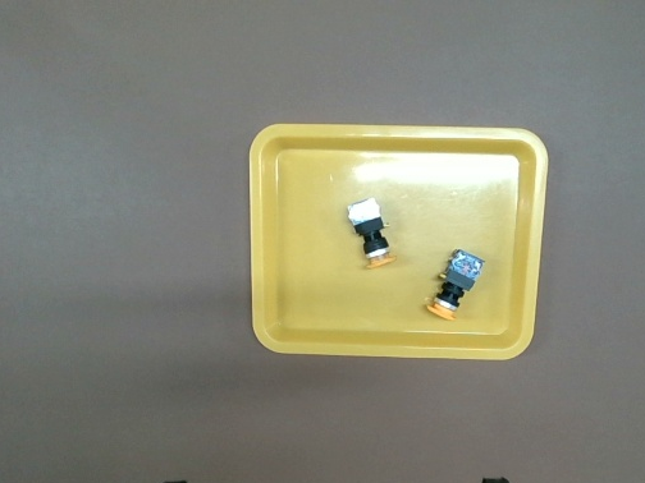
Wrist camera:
> Tell me how wide the yellow tray is. Measure in cm.
33.0
> Looking at this photo, what's the depth of the yellow tray? Measure in cm.
59.8
